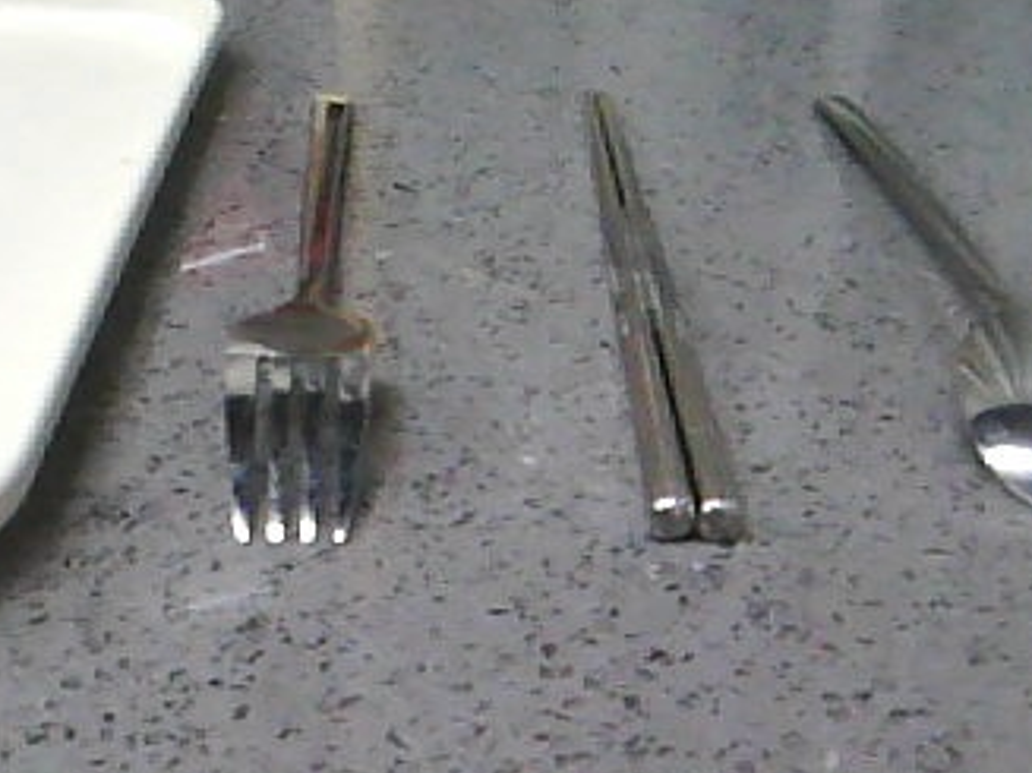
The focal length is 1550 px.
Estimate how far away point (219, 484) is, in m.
0.24
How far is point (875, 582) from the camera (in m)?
0.23
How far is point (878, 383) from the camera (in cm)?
28.1
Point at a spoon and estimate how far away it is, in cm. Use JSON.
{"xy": [1011, 336], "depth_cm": 29.4}
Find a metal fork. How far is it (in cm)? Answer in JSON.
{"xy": [304, 354], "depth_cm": 24.3}
